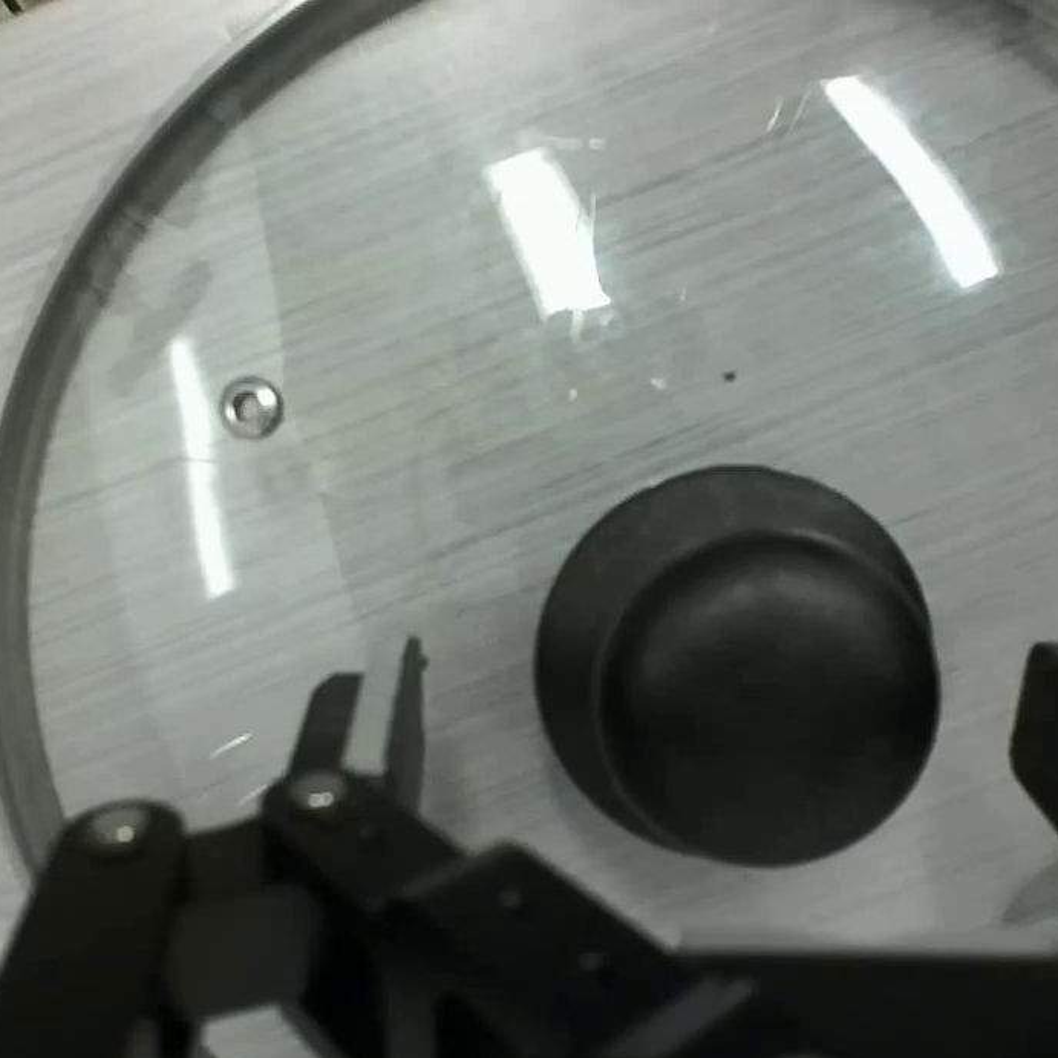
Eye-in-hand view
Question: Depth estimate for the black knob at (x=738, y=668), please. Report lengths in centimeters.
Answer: 15.3 centimeters, roughly.

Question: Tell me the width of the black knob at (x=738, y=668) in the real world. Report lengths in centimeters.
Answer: I'd estimate 6.0 centimeters.

